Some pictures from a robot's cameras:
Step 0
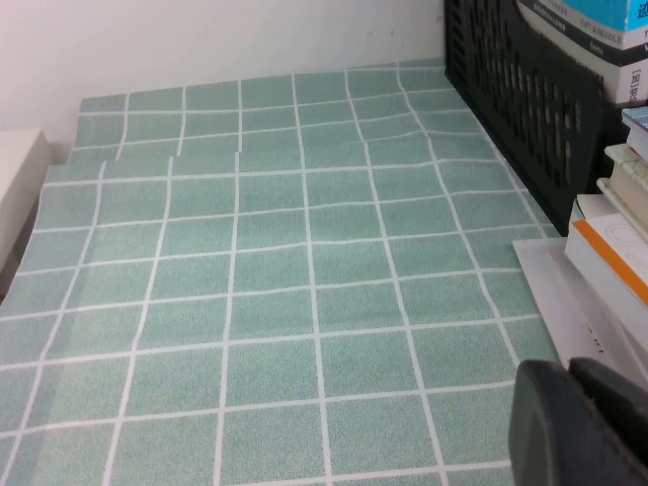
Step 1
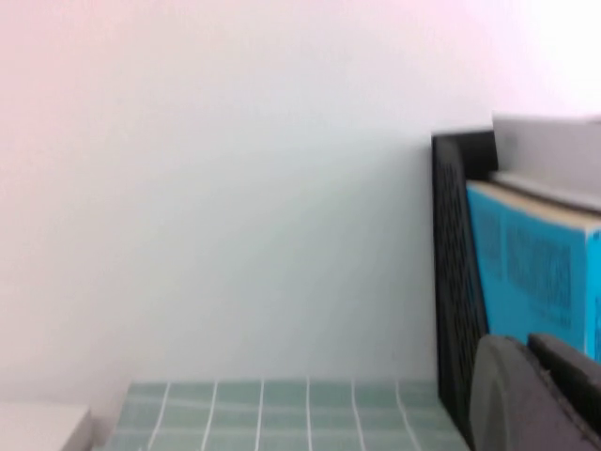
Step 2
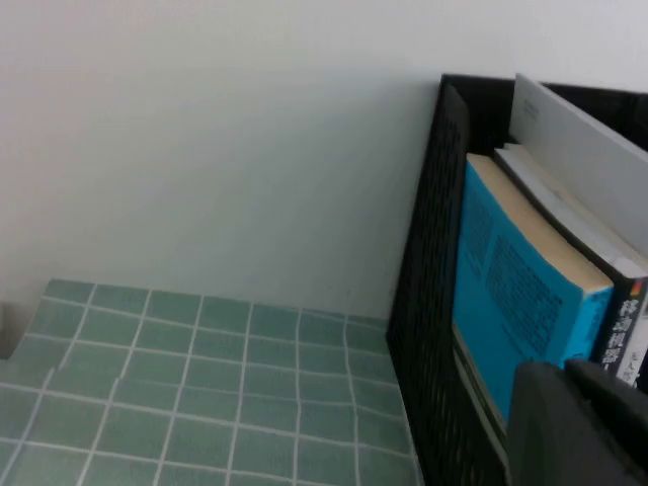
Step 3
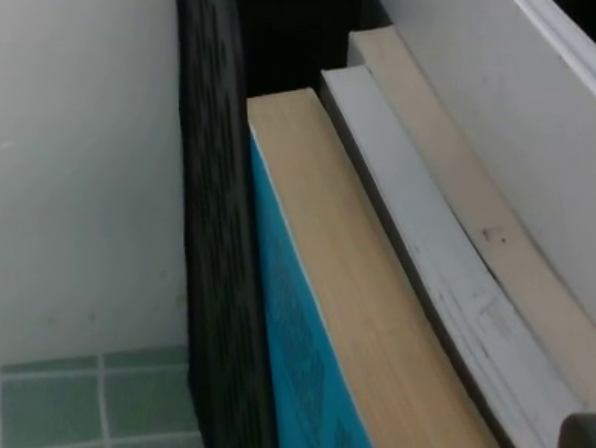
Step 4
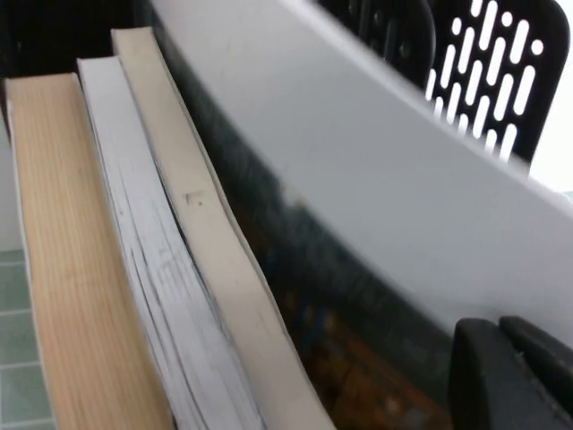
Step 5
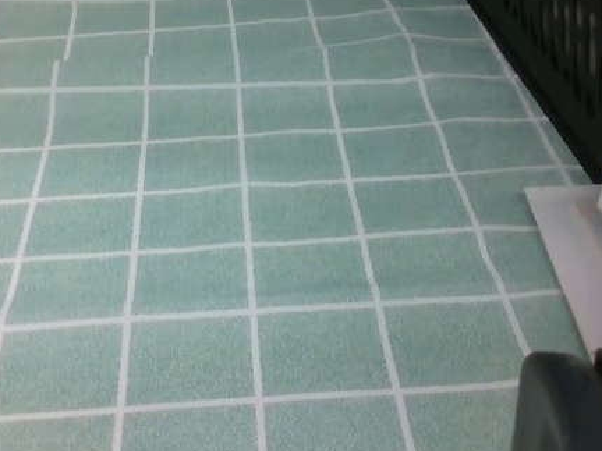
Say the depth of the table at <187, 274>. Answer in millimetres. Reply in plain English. The estimated depth of the table at <187, 274> from the camera is 352 millimeters.
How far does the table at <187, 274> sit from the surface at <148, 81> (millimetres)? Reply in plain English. Taking depth into account, the surface at <148, 81> and the table at <187, 274> are 142 millimeters apart.
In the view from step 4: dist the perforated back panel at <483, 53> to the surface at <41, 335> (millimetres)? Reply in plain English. A string stretched from the perforated back panel at <483, 53> to the surface at <41, 335> would measure 276 millimeters.
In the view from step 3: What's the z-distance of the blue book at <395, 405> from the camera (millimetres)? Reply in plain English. Measured from the camera, the blue book at <395, 405> is 191 millimeters away.
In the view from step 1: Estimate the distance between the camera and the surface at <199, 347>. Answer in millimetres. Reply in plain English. The surface at <199, 347> sits 620 millimeters from the camera.
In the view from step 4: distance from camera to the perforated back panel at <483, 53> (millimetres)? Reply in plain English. The depth of the perforated back panel at <483, 53> is 313 millimeters.
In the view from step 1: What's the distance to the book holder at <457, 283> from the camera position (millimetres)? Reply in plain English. Along the camera's viewing axis, the book holder at <457, 283> is 526 millimeters out.
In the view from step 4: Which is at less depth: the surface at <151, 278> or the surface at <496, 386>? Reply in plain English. Measured from the camera, the closer of the surface at <151, 278> and the surface at <496, 386> is the surface at <496, 386>.
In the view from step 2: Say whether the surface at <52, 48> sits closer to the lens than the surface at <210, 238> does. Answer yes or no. Yes.
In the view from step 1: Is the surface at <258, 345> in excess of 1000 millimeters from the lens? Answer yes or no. No.
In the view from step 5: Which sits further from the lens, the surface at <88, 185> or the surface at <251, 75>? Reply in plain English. Between the surface at <88, 185> and the surface at <251, 75>, the one that lies farther from the camera is the surface at <251, 75>.
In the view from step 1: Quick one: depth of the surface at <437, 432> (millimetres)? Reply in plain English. The distance between the camera and the surface at <437, 432> comes out to 554 millimeters.
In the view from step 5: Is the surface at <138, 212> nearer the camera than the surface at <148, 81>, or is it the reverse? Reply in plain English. For the surface at <138, 212> versus the surface at <148, 81>, closer to the camera is the surface at <138, 212>.
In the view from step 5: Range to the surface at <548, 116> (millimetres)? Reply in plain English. The distance between the camera and the surface at <548, 116> comes out to 430 millimeters.
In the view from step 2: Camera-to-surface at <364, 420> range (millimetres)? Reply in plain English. The camera is separated from the surface at <364, 420> by 522 millimeters.
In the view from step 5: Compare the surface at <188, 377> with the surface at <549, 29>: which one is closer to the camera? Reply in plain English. From the camera's viewpoint, the closer of the surface at <188, 377> and the surface at <549, 29> is the surface at <188, 377>.
